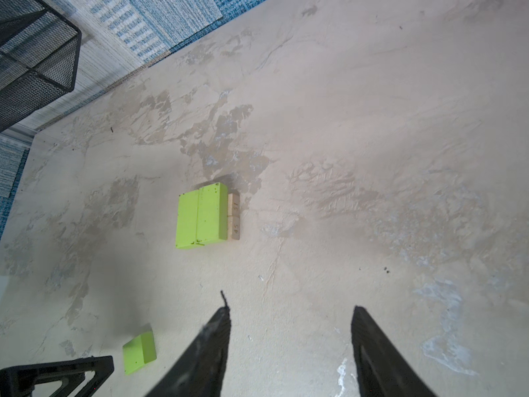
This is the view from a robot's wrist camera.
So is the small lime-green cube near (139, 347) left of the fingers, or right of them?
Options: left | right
left

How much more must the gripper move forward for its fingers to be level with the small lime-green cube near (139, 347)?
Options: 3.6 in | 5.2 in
3.6 in

